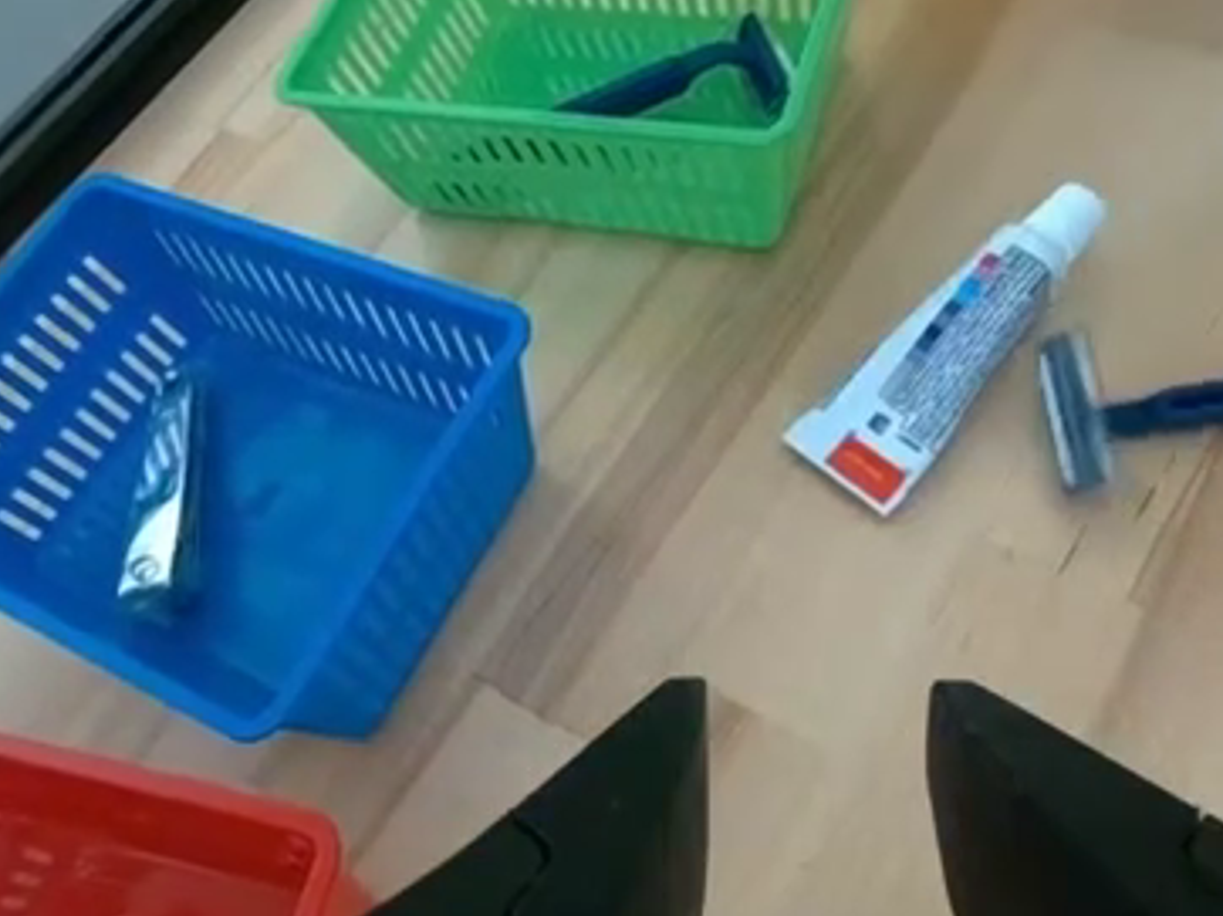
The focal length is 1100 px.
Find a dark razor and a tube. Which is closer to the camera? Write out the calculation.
Dark razor: pixel (687, 79), depth ≈ 33.9 cm
Tube: pixel (947, 353), depth ≈ 28.0 cm
Depths: 28.0 < 33.9
Closer: tube
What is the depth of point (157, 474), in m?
0.307
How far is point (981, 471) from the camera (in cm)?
28.0
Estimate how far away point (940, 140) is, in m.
0.330
